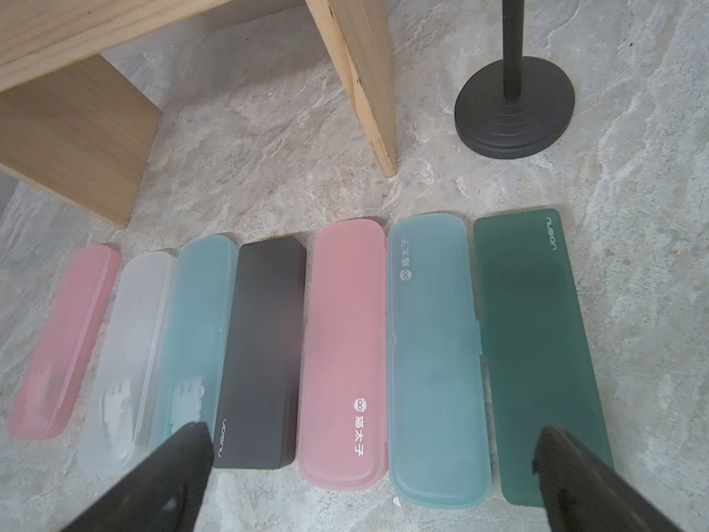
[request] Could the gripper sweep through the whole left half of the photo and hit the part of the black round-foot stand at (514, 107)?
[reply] No
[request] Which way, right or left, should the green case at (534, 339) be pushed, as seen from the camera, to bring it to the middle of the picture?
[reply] Left
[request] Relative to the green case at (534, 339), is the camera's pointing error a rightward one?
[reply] No
